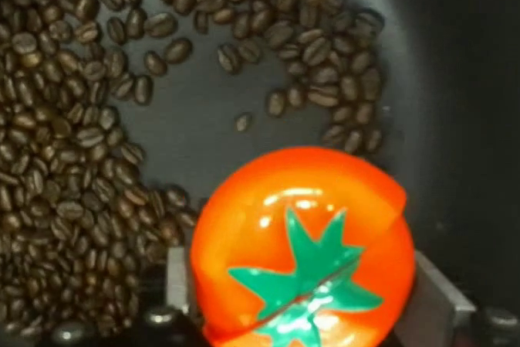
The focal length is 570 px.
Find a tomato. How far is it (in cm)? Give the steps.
Position in the image: (302, 245)
Opposite edges: (195, 279), (413, 245)
Apparent span = √((413 − 195)² + (279 − 245)²) = 221 px
True span ≈ 5.6 cm
Depth = focal length × true span ÷ apparent span = 570 × 5.6 ÷ 221 = 14.4 cm
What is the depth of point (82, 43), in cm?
23.9
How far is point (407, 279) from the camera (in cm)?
14.8
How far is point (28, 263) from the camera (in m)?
0.27
